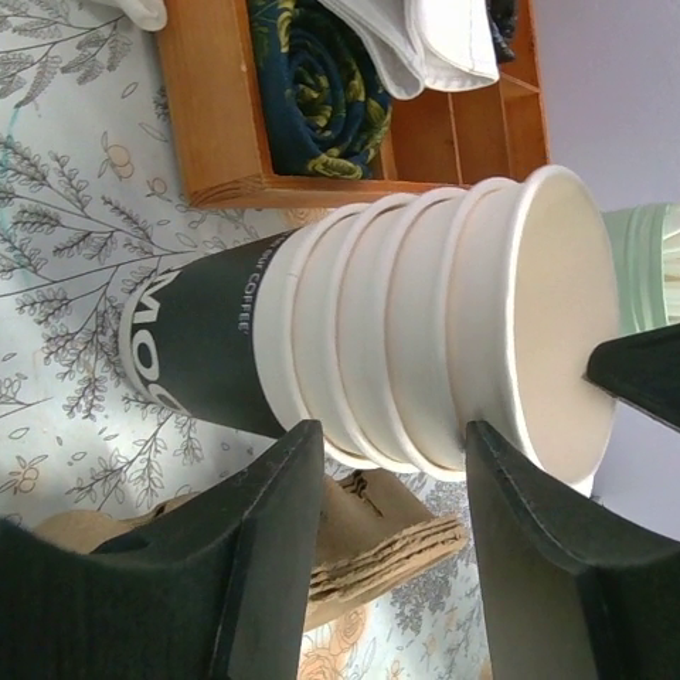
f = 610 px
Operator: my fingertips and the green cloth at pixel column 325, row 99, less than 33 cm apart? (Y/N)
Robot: Y
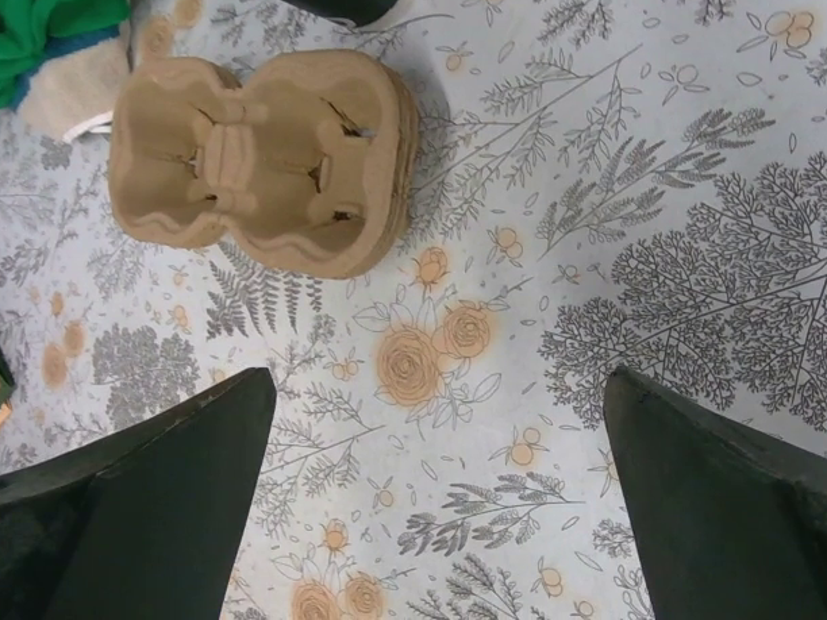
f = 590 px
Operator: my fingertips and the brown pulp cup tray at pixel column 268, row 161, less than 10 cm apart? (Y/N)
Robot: N
